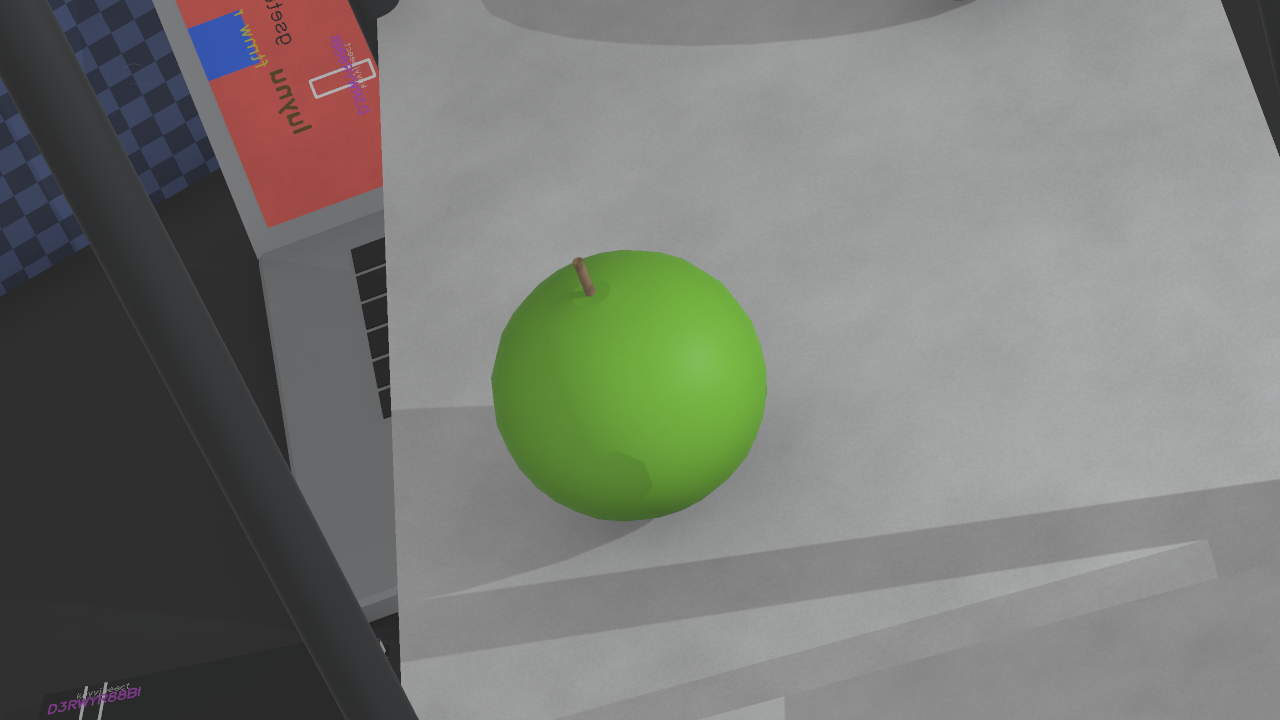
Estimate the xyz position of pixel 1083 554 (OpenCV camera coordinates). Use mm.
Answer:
(100, 44, 766)

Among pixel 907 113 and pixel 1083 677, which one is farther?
pixel 1083 677

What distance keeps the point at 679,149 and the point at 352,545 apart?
14.95 inches

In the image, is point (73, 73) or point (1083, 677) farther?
point (1083, 677)

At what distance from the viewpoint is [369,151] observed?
55.22 inches

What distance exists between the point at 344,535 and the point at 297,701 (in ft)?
0.26

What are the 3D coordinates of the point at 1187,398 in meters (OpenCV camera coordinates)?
(0.128, 0.009, 0.793)

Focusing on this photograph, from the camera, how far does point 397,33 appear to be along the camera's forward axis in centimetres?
100.6

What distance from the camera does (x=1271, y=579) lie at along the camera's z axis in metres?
1.11

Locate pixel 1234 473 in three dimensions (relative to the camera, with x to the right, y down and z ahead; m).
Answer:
(0.135, 0.026, 0.771)

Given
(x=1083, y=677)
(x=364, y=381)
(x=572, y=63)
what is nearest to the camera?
(x=572, y=63)

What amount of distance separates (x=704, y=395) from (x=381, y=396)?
1.802 ft

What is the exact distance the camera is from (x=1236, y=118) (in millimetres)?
862

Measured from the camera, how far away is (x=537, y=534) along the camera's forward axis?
0.83 meters

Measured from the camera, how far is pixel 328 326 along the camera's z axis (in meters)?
1.36

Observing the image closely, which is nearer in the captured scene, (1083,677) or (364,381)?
(1083,677)

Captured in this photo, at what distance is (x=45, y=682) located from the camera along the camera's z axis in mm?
1275

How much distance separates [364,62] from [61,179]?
2.413 feet

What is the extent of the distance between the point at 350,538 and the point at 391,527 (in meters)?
0.02

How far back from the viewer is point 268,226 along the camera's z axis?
1.41 metres

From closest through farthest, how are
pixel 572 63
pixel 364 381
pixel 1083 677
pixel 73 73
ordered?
1. pixel 73 73
2. pixel 572 63
3. pixel 1083 677
4. pixel 364 381

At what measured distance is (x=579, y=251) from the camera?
903 mm

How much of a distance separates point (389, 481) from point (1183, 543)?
1.853 ft
